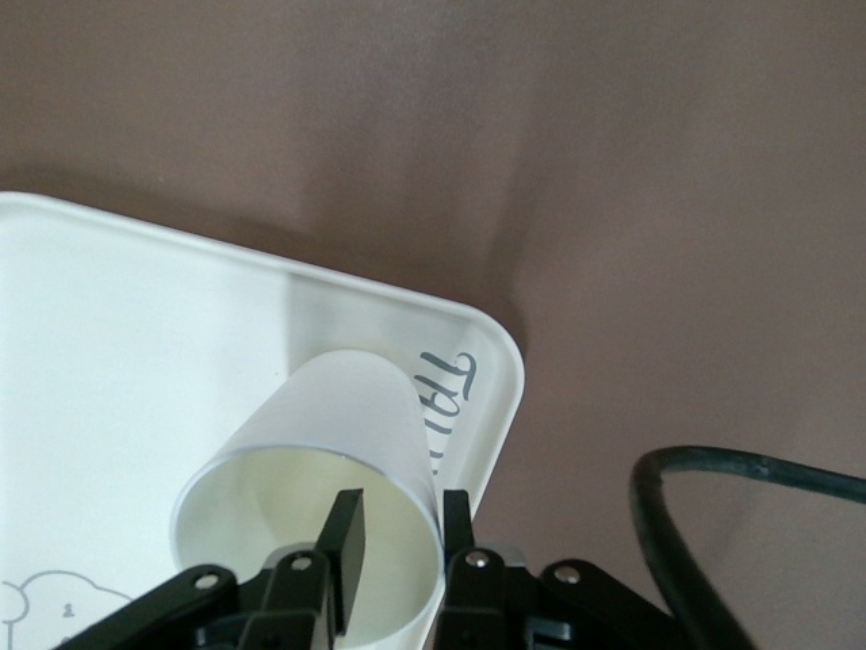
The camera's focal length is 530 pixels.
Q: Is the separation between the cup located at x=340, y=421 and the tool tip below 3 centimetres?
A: no
